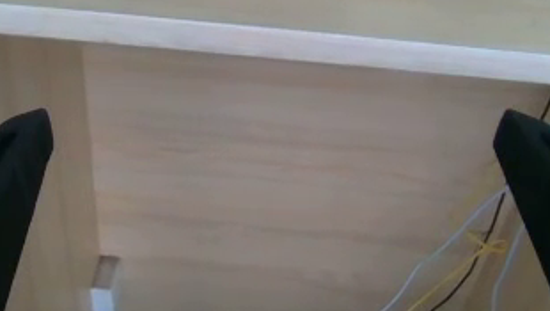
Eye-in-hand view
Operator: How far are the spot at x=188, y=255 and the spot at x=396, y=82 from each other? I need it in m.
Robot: roughly 0.526m
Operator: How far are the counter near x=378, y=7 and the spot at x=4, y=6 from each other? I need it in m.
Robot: roughly 0.225m
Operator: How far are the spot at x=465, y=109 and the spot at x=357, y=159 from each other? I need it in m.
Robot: roughly 0.189m
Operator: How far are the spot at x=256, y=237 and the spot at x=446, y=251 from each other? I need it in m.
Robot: roughly 0.357m
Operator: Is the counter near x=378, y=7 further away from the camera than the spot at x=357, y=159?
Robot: no
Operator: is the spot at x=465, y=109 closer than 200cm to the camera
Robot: yes
